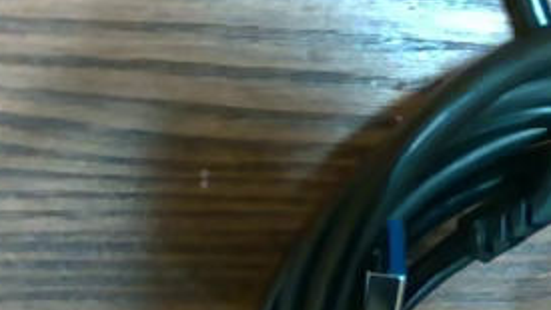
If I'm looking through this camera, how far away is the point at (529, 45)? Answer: 90 millimeters
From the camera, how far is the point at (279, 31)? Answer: 97 millimeters
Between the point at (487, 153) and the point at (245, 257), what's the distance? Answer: 39 millimeters
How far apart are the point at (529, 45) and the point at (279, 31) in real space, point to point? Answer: 36 millimeters
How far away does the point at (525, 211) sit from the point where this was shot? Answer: 90 millimeters
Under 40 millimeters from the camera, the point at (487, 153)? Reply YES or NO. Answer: NO
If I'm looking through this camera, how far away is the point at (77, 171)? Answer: 99 millimeters
